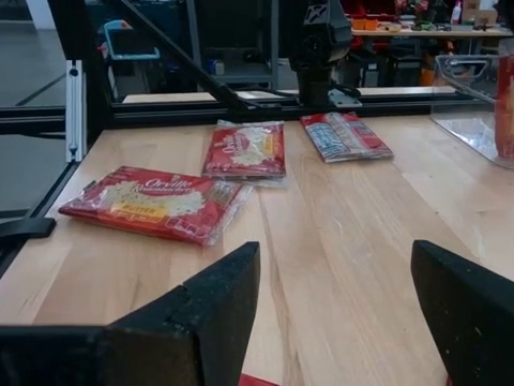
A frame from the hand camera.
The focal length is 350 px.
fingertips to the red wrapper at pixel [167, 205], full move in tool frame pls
Using the gripper's own axes, the move from the fingertips to the red wrapper at pixel [167, 205] is 14.8 cm to the left, 7.8 cm down and 23.0 cm forward.
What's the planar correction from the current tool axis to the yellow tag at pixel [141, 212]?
To center the yellow tag at pixel [141, 212] on the tool axis, the gripper moves 16.9 cm to the left and 8.1 cm down.
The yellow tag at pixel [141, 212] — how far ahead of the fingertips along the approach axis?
21.7 cm in the pointing direction.
